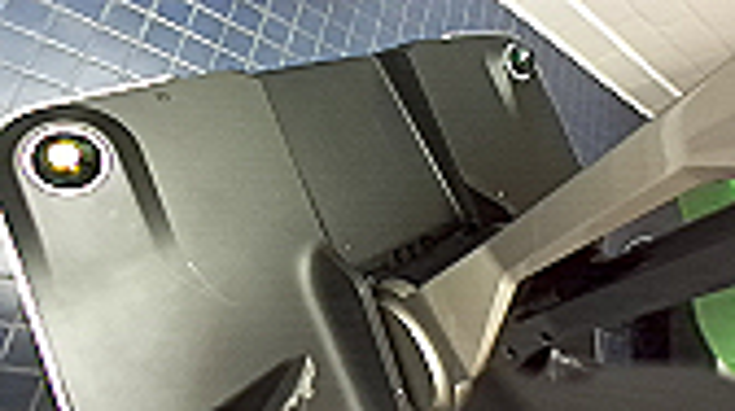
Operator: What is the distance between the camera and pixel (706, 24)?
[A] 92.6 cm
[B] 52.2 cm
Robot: [A] 92.6 cm
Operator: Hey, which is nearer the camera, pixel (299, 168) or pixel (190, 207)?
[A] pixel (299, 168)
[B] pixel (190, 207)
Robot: [B] pixel (190, 207)
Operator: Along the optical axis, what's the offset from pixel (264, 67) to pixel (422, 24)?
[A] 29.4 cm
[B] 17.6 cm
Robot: [B] 17.6 cm
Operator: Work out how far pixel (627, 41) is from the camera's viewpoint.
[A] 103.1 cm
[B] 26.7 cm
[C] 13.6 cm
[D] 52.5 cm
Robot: [A] 103.1 cm
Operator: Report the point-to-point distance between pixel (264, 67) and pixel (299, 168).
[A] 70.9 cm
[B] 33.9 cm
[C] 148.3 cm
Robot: [B] 33.9 cm
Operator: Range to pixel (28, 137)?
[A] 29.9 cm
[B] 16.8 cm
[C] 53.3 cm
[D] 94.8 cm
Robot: [A] 29.9 cm
